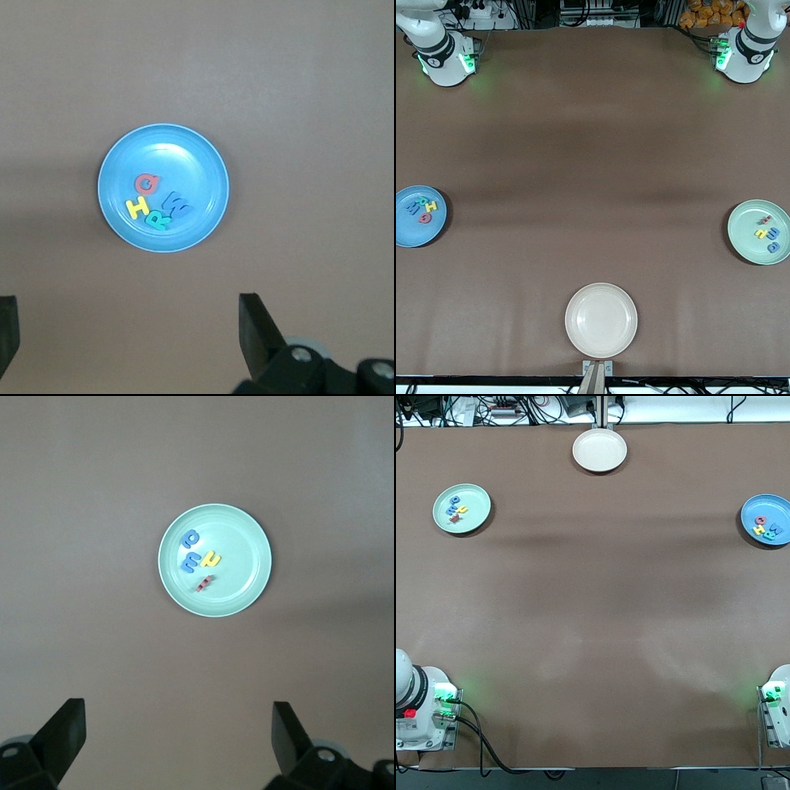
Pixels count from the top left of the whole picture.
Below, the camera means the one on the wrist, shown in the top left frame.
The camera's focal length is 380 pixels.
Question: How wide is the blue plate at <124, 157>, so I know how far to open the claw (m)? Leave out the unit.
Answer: 0.20

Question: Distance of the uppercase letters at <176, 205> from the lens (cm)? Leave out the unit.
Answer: 58

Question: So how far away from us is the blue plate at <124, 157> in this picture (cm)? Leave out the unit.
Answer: 58

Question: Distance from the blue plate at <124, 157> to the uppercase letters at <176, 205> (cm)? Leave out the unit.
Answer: 11

